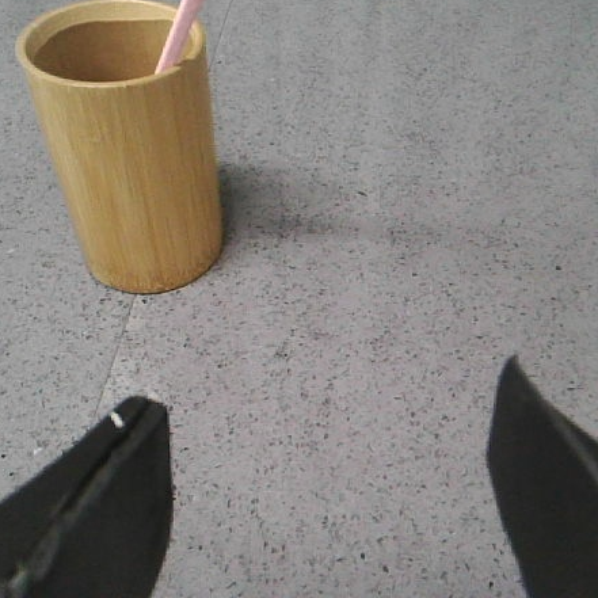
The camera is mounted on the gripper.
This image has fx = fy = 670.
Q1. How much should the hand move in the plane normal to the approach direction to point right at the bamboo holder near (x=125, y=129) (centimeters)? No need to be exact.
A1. It's 9 cm to the left and 2 cm up.

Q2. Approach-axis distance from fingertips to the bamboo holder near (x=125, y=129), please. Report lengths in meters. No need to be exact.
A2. Still 0.19 m.

